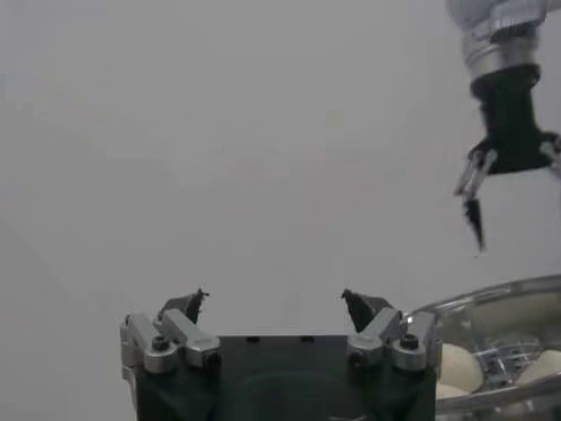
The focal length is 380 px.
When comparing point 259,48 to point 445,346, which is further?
point 259,48

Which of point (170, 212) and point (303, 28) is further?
point (303, 28)

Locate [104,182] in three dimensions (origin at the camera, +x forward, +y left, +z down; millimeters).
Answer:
(633, 307, -49)

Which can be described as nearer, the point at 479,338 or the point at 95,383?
the point at 479,338

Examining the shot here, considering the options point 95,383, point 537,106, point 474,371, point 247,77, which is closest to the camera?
point 474,371

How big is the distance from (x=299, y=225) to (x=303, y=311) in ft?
0.507

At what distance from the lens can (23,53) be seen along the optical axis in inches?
25.07

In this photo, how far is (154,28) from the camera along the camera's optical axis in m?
0.716

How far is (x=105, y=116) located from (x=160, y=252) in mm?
266

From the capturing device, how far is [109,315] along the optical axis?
1.955ft

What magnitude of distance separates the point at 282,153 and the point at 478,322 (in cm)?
43.4

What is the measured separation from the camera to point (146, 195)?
64.8 cm

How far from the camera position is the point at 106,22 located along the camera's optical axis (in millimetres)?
691

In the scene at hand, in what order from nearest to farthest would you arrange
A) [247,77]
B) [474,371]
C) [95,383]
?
[474,371] < [95,383] < [247,77]

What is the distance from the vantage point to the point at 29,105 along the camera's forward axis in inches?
24.49

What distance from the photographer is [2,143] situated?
0.600 meters

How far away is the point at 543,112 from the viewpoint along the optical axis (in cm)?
92.6

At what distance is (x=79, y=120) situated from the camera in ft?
2.107

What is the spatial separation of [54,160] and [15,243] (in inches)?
5.91

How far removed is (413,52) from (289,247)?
539mm

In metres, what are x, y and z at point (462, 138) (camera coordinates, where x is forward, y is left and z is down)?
(0.844, -0.393, -0.155)

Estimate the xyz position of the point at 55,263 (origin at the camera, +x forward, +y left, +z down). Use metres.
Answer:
(0.590, 0.371, 0.087)

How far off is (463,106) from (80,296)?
2.849ft
